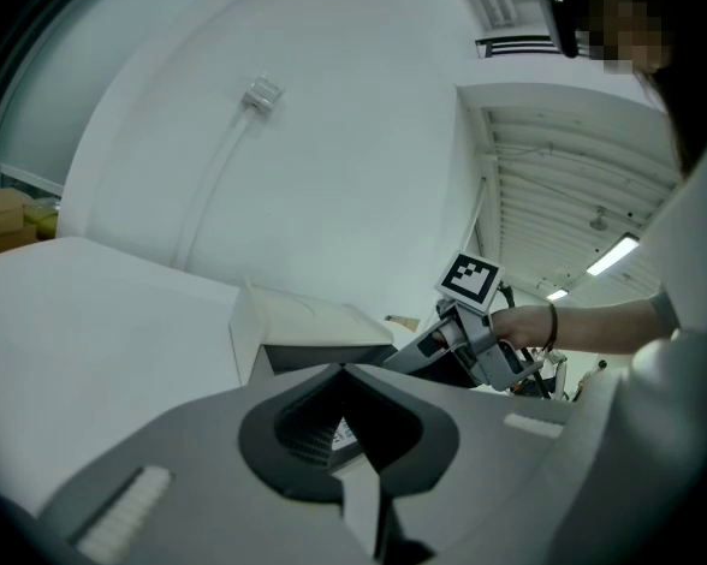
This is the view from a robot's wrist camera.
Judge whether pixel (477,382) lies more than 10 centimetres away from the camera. yes
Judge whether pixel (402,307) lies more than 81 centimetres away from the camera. yes
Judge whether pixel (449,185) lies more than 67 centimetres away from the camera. yes
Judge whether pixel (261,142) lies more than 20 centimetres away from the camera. yes
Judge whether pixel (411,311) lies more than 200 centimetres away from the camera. no
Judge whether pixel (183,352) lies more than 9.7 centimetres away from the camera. yes
